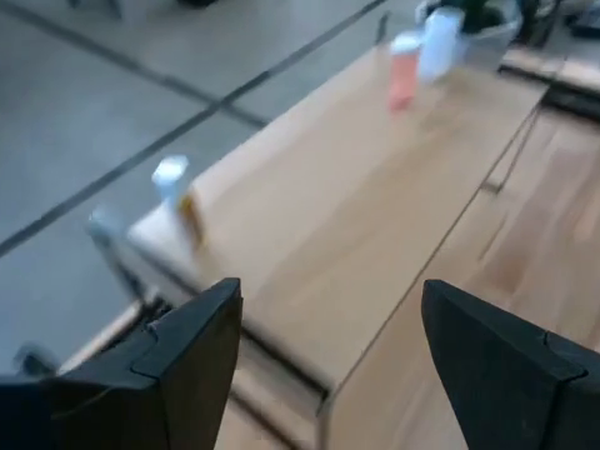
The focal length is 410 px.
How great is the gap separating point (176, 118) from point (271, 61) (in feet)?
2.42

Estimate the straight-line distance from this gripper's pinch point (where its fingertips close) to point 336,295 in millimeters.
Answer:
162

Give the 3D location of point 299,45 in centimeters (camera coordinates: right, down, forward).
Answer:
(-0.3, -116.4, 262.9)

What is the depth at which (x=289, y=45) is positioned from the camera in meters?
2.63

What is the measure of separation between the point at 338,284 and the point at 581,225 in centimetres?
38.3

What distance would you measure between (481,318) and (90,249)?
5.756 ft

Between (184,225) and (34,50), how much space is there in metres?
3.19

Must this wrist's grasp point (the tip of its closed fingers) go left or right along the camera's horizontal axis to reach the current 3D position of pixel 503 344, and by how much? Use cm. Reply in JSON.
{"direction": "right", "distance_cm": 2.5}

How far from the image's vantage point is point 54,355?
4.379 ft

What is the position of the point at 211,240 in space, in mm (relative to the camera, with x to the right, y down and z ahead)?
(-65, 12, 302)

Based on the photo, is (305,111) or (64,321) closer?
(305,111)

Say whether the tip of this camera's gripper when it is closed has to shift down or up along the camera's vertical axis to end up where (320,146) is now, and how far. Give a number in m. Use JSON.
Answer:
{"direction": "up", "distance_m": 0.091}

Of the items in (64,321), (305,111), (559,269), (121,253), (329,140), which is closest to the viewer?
(121,253)

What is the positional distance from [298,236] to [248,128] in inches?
72.20

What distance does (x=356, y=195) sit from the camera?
1.075ft

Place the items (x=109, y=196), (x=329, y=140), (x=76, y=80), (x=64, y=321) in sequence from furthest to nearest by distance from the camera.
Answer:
1. (x=76, y=80)
2. (x=109, y=196)
3. (x=64, y=321)
4. (x=329, y=140)

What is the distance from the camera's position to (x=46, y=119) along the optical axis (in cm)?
219.1

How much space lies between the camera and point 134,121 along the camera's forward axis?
2.14 metres

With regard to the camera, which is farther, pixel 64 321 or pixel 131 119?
pixel 131 119

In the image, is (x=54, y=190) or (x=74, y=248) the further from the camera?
(x=54, y=190)

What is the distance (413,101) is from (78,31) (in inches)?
127.59

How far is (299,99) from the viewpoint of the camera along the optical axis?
2.20 metres

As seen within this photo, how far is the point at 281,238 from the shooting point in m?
0.30

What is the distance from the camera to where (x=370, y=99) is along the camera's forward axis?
417 millimetres

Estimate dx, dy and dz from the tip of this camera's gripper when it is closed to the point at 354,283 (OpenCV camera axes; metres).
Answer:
(0.026, 0.019, 0.165)

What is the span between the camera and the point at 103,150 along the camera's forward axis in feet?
6.53

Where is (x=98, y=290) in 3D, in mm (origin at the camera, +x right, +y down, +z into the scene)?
(-739, 241, 1481)
